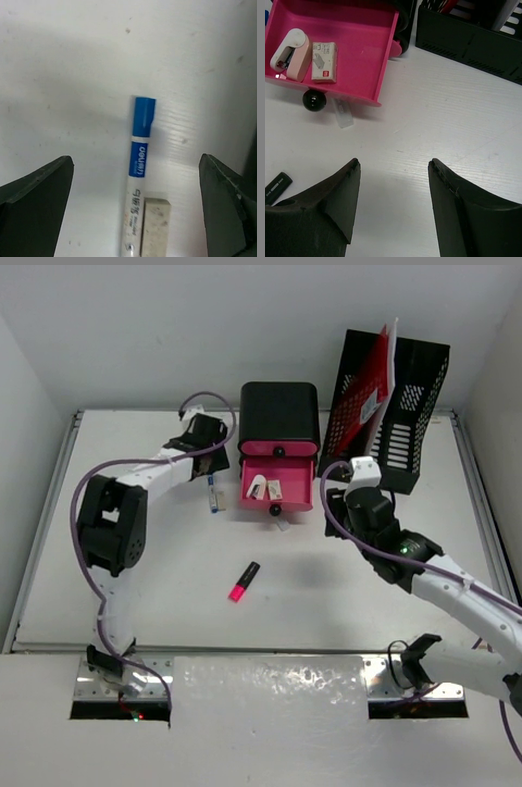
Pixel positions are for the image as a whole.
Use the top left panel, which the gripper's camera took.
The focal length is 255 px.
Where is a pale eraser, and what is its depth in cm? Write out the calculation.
Location: (155, 231)
Edges: (142, 231), (168, 233)
Size in pixels = sqrt((168 - 142)**2 + (233 - 231)**2) = 26 px
Actual size ~ 2.2 cm
Depth = focal length * actual size / size in pixels = 255 * 2.2 / 26 = 21.6 cm
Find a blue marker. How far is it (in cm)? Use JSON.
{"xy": [137, 201], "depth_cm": 20.3}
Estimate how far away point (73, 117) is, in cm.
20.7
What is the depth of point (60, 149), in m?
0.208
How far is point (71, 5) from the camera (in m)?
0.199
